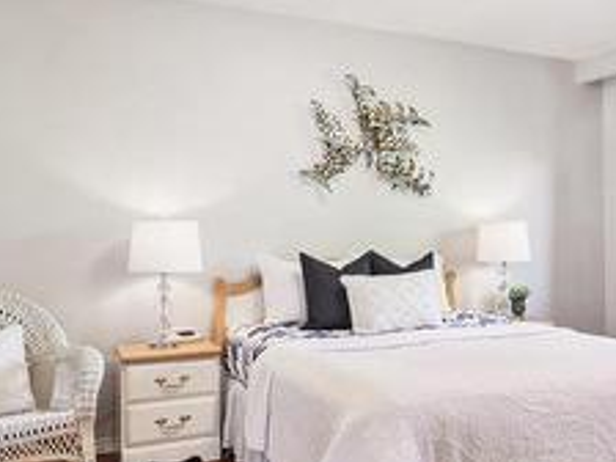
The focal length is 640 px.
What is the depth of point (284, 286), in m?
3.457
